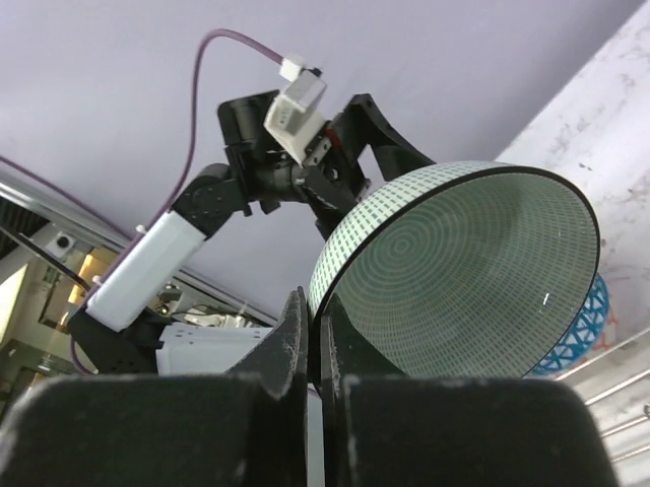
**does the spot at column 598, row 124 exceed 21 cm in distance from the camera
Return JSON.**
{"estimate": true}

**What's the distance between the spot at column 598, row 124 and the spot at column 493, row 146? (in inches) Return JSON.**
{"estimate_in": 8.8}

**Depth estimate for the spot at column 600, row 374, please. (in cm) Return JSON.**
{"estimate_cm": 34.3}

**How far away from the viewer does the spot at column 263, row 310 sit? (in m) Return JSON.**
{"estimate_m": 0.953}

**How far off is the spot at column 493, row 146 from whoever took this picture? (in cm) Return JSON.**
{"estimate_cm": 71.6}

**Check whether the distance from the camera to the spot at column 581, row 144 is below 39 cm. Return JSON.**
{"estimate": false}

